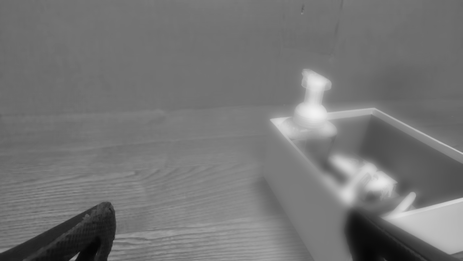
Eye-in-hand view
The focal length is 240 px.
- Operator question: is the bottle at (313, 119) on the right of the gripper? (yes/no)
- yes
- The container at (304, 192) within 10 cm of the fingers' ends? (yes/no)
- no
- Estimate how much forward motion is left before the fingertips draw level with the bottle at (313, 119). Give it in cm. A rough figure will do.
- approximately 20 cm
